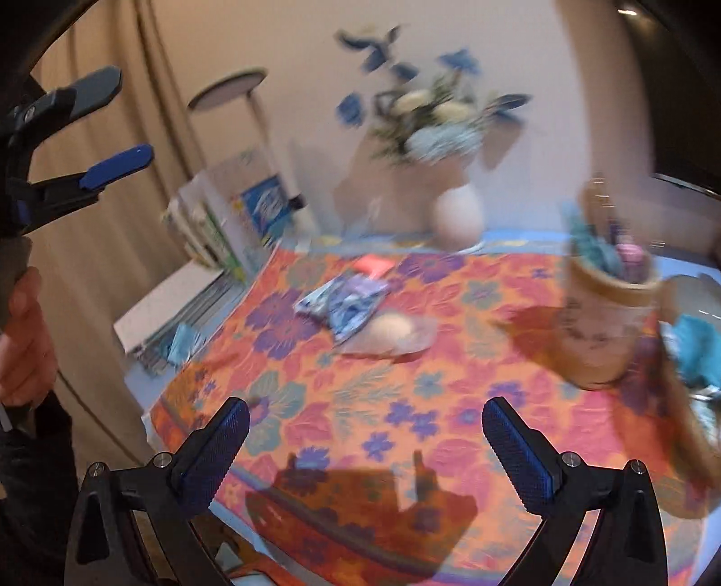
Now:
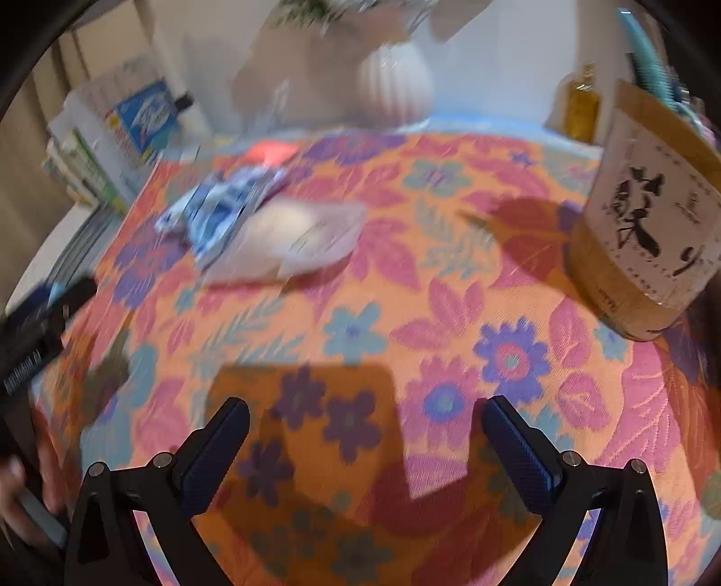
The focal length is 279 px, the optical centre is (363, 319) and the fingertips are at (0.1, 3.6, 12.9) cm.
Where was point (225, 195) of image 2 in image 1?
[357, 301]
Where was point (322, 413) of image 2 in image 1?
[410, 420]
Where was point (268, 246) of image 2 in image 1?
[386, 339]
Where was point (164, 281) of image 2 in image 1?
[305, 345]
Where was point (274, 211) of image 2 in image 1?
[389, 318]
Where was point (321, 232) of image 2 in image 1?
[415, 334]
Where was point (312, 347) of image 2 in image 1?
[408, 389]
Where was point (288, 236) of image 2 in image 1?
[398, 335]
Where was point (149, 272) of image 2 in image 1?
[289, 337]
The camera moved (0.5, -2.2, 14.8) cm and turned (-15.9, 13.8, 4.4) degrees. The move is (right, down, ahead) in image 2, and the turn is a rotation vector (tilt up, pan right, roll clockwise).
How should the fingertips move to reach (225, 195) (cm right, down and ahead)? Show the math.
Same point in image 1: (357, 301)
Lens distortion: too large to triangulate
Depth by eye ≈ 17.0 cm
Right of the camera ≈ -10.1 cm
Down from the camera ≈ -9.1 cm
Offset = (right, down, depth) - fingertips = (-10.1, -9.1, 17.0) - (0.1, 3.6, 12.9) = (-10.2, -12.7, 4.1) cm
Between the fingers? no
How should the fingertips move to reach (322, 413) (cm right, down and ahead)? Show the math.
Same point in image 1: (410, 420)
Lens distortion: too large to triangulate
Depth by eye ≈ 12.0 cm
Right of the camera ≈ -1.9 cm
Down from the camera ≈ 4.3 cm
Offset = (right, down, depth) - fingertips = (-1.9, 4.3, 12.0) - (0.1, 3.6, 12.9) = (-2.0, 0.7, -0.9) cm
Between the fingers? yes
